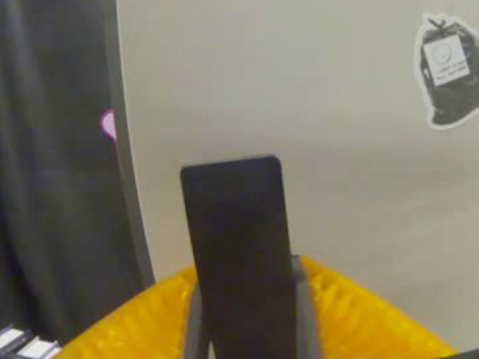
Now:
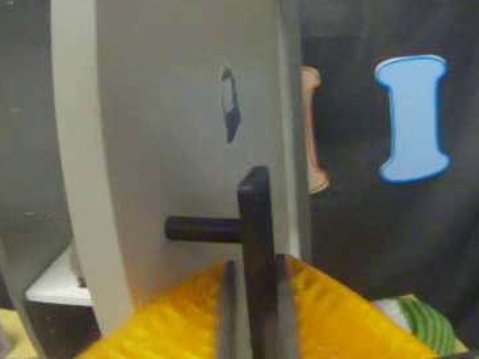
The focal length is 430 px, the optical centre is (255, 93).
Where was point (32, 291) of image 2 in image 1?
hidden
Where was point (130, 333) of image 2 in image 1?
on the gripper
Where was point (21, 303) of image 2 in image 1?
out of view
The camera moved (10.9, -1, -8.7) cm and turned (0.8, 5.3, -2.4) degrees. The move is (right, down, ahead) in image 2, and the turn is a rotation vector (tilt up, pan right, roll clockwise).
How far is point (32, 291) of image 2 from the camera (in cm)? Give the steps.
Match in image 1: hidden, so can't triangulate
Estimated depth ≈ 44.7 cm
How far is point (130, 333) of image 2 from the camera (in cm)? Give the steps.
Match in image 1: it moves with the camera, so can't triangulate
Estimated depth ≈ 9.4 cm
